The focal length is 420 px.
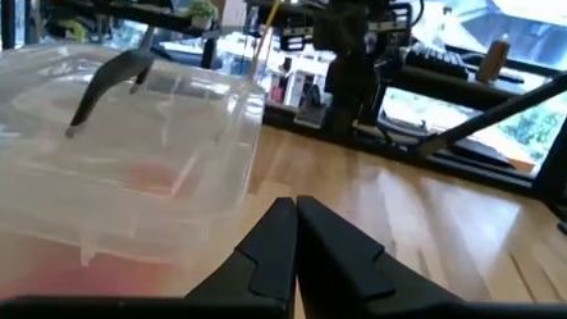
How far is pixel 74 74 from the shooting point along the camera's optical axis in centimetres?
29.7

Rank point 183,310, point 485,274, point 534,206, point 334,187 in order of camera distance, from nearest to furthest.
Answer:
point 183,310, point 485,274, point 334,187, point 534,206

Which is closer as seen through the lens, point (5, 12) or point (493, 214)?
point (493, 214)

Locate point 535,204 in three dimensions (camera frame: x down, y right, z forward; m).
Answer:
(0.073, 0.414, 0.725)

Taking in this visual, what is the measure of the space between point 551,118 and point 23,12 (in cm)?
328.0

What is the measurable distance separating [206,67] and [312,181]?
7.007 feet

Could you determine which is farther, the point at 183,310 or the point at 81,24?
the point at 81,24

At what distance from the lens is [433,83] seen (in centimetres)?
110.1

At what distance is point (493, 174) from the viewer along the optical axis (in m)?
0.781

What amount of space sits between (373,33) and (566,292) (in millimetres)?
373

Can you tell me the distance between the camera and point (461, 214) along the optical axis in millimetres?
610

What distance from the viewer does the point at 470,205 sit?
65.1cm

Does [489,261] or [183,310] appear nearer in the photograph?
[183,310]

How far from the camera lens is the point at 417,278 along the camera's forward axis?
65mm

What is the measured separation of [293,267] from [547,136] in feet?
2.795

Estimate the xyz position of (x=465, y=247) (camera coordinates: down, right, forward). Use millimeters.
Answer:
(105, 215, 518)

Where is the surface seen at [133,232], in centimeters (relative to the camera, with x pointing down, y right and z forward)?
(2.6, -5.3, 14.4)

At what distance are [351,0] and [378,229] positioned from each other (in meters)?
0.314

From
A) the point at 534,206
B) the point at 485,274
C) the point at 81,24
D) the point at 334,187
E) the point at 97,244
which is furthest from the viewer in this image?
the point at 81,24

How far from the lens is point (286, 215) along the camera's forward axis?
0.300ft

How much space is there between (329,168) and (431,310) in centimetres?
61.6

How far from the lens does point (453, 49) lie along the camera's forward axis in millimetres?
1311

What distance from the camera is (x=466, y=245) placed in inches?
20.71
